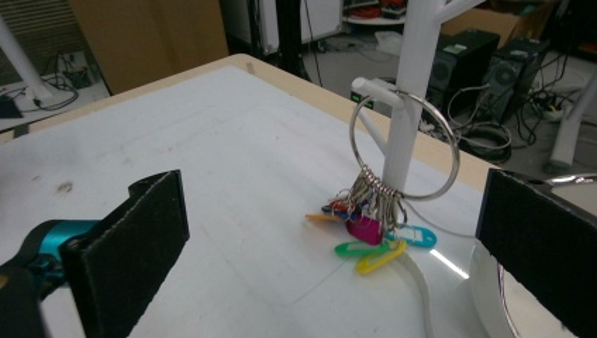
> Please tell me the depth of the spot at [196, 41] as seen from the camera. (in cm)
about 168.0 cm
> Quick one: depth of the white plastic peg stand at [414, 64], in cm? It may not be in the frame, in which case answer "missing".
about 18.3 cm
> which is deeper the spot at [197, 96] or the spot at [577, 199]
the spot at [197, 96]
